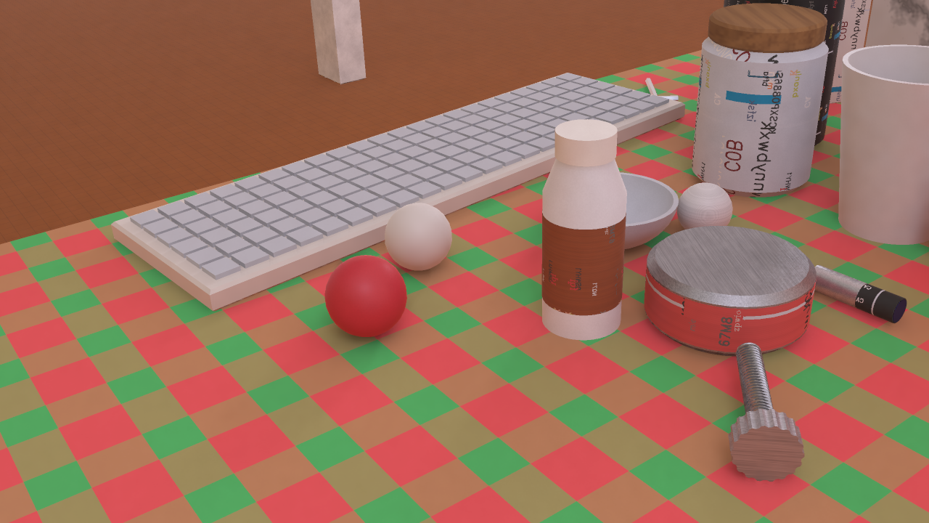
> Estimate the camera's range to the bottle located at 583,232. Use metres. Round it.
roughly 0.46 meters
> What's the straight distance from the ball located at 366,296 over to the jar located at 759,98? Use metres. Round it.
roughly 0.29 meters
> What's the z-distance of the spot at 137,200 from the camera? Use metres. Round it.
roughly 2.23 meters
